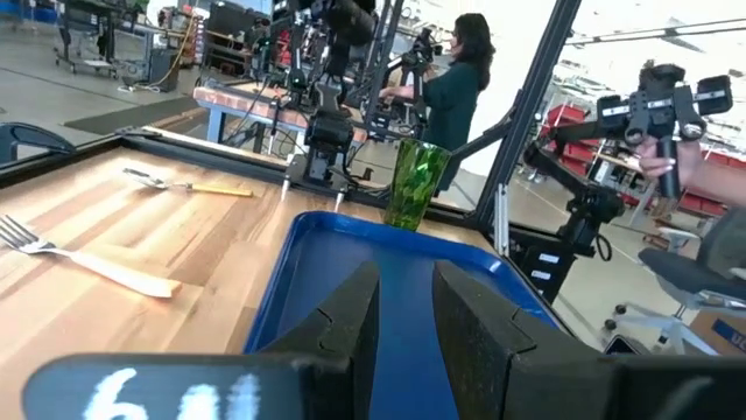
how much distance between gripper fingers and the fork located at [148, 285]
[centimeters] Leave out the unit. 34.0
